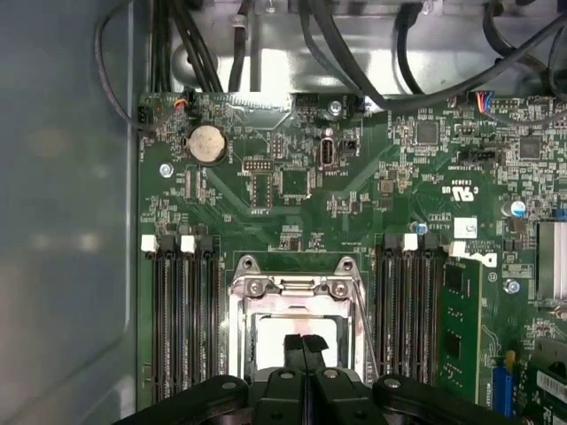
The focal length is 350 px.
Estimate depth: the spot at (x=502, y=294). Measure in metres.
0.196

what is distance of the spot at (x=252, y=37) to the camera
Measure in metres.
0.212

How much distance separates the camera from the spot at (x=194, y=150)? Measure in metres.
0.192

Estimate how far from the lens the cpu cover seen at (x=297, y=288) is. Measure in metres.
0.192

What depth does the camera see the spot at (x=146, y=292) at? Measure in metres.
0.197

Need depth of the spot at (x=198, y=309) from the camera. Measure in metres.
0.196

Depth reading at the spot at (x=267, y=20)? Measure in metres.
0.211

